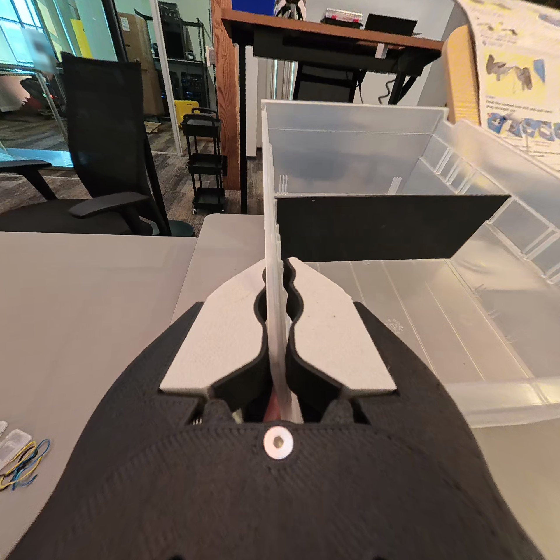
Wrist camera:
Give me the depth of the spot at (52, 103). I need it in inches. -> About 88.3 in.
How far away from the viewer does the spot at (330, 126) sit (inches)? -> About 10.5 in.
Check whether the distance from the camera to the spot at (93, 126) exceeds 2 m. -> No.
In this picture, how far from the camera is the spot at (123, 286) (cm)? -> About 40.9 cm.
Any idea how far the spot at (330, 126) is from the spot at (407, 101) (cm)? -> About 497.0 cm.
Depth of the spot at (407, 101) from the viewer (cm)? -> About 386.8 cm.
